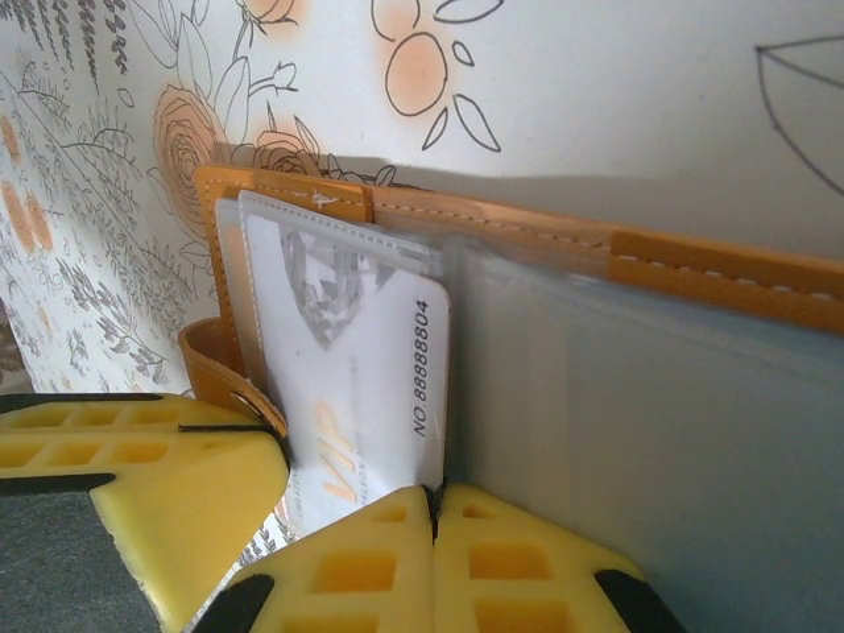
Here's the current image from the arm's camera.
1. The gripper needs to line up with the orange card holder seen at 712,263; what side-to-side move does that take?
Right by 3.0 centimetres
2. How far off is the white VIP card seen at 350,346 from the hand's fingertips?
About 3.4 centimetres
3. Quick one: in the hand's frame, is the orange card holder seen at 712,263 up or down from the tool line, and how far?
Up by 5.3 centimetres
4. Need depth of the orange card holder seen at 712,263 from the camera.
About 5.6 centimetres
